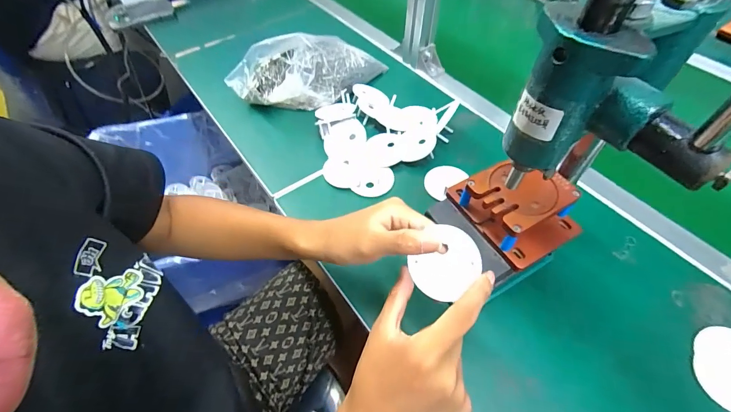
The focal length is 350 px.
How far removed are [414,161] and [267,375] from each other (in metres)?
0.367

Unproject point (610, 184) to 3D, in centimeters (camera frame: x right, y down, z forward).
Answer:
(33.3, -2.9, 46.9)

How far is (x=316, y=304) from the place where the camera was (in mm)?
525

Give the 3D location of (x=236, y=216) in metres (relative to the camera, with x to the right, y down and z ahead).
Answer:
(-0.141, 0.012, 0.377)

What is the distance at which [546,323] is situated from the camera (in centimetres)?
36.6

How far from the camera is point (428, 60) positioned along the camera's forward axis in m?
0.632

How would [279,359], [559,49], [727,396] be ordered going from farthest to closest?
1. [279,359]
2. [727,396]
3. [559,49]

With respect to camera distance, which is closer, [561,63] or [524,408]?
[561,63]

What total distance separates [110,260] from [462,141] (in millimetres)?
458

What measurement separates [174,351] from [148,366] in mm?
25

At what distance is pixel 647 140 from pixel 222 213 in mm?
374

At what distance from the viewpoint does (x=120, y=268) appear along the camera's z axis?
28.8 cm

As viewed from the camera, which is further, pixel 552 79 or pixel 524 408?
pixel 524 408

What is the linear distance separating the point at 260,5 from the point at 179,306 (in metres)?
0.750

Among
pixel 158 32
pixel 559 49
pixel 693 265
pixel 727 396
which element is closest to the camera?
pixel 559 49

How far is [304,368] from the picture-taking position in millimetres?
518

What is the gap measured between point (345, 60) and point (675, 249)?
54.0 centimetres

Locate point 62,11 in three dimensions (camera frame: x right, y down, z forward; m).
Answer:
(-0.903, -0.579, 1.029)

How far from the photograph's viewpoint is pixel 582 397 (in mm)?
329

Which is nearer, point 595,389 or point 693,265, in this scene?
point 595,389

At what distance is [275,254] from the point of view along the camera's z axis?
0.361 meters

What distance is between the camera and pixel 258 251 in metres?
0.369

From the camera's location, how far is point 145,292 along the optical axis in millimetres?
306
